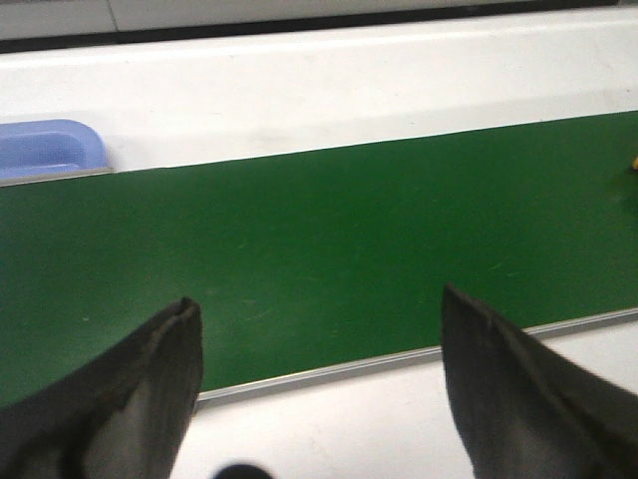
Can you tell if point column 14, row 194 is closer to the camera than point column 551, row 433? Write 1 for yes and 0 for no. 0
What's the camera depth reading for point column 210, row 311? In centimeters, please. 29.2 cm
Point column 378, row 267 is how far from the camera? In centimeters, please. 31.4 cm
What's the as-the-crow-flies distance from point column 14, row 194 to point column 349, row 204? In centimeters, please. 21.2 cm
